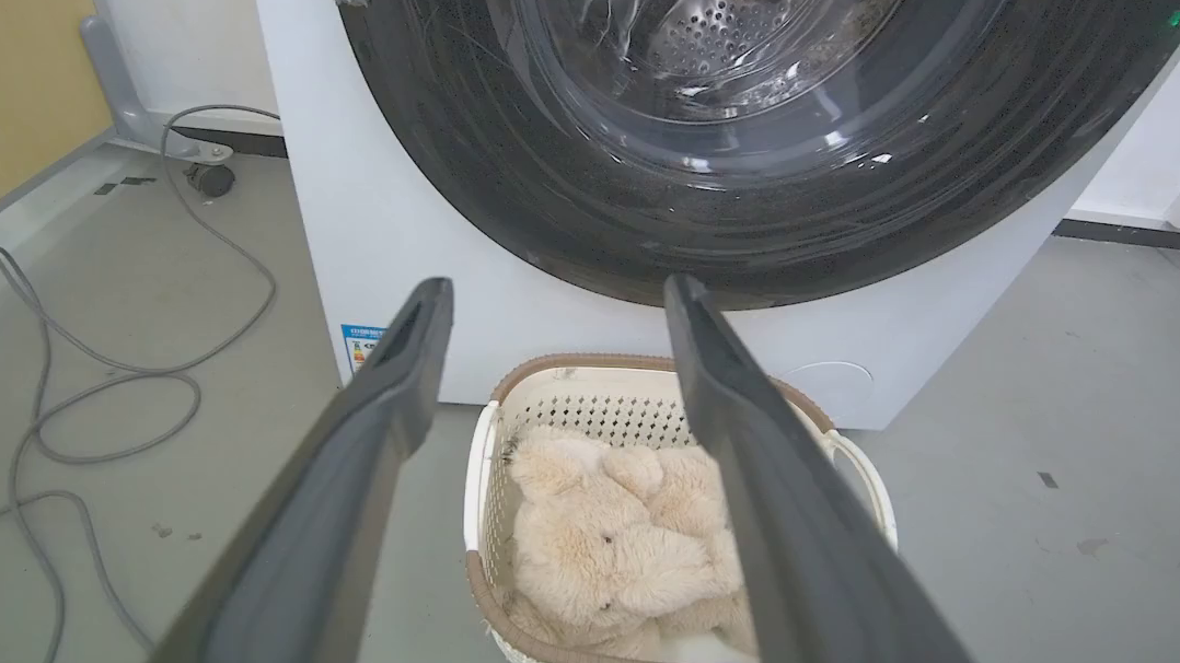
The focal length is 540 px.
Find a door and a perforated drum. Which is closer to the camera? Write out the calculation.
Door: at (487, 132), depth ≈ 34.3 cm
Perforated drum: at (738, 33), depth ≈ 38.4 cm
Depths: 34.3 < 38.4
Closer: door
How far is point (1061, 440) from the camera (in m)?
0.666
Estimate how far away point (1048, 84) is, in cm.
32.1
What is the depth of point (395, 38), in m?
0.301
